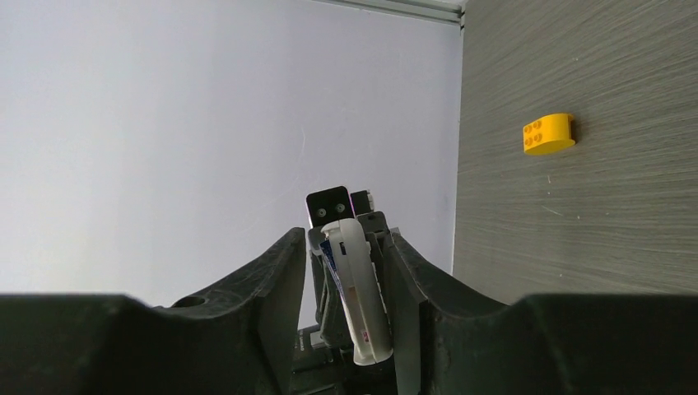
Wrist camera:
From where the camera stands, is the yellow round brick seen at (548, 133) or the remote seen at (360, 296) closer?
remote
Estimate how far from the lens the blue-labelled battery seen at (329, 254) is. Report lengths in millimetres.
133
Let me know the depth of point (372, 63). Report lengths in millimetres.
752
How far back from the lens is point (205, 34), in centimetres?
68.5
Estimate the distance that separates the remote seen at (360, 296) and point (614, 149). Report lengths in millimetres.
367
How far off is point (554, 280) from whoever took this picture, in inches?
16.9
